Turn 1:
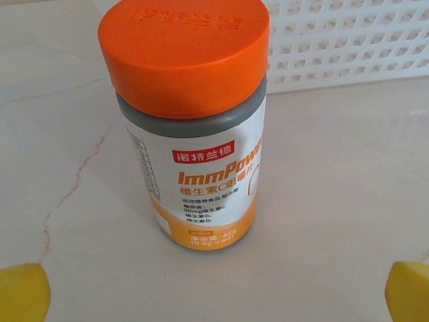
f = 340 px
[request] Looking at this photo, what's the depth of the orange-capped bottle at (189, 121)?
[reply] roughly 3.8 in
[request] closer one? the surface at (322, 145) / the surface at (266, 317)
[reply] the surface at (266, 317)
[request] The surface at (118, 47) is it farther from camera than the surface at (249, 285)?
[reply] no
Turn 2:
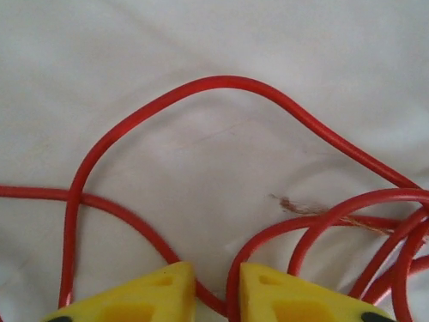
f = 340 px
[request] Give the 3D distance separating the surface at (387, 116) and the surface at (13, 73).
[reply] roughly 4.4 in
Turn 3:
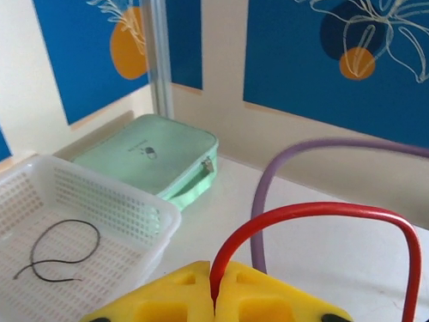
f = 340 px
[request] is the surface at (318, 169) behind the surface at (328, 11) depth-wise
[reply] yes
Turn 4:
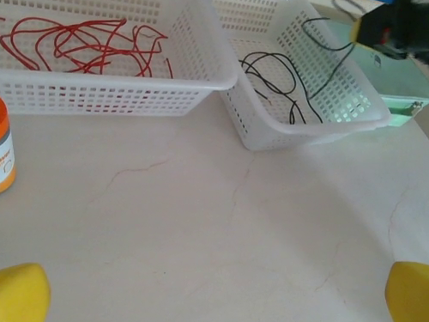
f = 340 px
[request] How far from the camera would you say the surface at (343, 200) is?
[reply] roughly 21.3 in
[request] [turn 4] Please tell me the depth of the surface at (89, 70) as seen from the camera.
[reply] roughly 18.7 in
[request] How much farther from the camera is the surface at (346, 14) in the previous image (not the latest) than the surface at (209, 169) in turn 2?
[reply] 18.9 in
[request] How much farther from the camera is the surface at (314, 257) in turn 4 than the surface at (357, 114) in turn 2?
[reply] 14.0 in
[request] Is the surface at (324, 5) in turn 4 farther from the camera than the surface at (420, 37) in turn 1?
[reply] yes
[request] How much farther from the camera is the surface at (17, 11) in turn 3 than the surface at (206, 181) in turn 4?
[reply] 2.9 in
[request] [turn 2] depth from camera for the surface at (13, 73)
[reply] roughly 3.8 in
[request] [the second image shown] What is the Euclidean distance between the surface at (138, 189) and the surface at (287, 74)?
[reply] roughly 2.2 in
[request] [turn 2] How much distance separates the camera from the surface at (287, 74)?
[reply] roughly 4.0 in
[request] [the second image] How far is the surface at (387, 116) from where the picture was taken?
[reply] roughly 4.0 in
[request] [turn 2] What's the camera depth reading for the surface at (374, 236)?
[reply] roughly 3.8 in
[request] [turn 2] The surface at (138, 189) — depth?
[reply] roughly 3.9 in
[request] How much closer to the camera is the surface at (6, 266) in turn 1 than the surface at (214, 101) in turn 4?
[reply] 15.2 in
